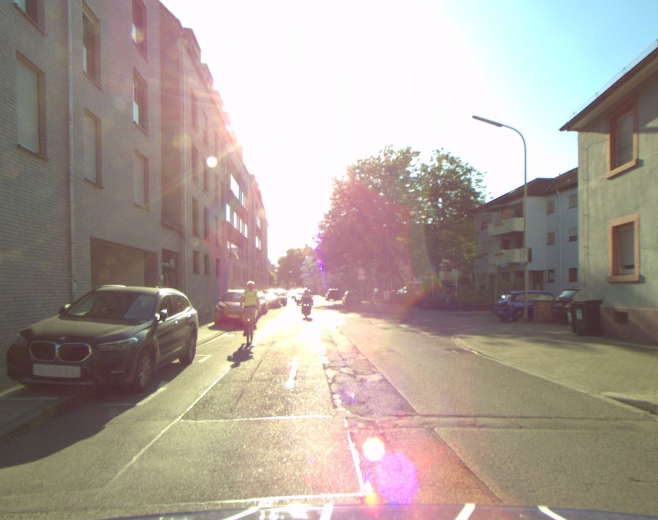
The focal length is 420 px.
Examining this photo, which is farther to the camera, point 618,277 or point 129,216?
point 129,216

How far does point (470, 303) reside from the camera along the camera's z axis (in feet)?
88.1

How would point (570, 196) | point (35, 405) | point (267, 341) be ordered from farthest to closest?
1. point (570, 196)
2. point (267, 341)
3. point (35, 405)

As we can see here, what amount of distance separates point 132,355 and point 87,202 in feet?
24.9

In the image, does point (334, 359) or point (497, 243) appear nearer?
point (334, 359)

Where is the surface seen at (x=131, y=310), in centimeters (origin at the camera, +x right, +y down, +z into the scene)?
(-421, 111, 884)

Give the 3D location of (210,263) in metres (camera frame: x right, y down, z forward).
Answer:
(-7.52, 0.28, 26.42)

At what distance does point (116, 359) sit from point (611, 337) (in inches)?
495

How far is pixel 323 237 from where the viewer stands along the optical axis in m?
47.1

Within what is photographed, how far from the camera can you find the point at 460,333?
15.4m

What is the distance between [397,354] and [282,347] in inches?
143

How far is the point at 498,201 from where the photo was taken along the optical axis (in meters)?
41.1

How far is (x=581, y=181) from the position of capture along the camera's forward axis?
45.3 ft

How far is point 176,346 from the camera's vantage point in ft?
26.1

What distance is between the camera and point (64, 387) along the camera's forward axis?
5.46 m

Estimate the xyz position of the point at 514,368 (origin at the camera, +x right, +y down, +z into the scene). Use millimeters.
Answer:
(3856, 2288, 8555)

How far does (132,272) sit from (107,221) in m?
4.52

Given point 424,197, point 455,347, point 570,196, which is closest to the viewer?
point 455,347

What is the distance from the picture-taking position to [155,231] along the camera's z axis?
55.5 feet

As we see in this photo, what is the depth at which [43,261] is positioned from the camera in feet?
31.4

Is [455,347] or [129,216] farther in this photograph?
[129,216]

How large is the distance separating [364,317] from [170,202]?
39.0 feet

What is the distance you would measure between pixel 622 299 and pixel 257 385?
10.3 m
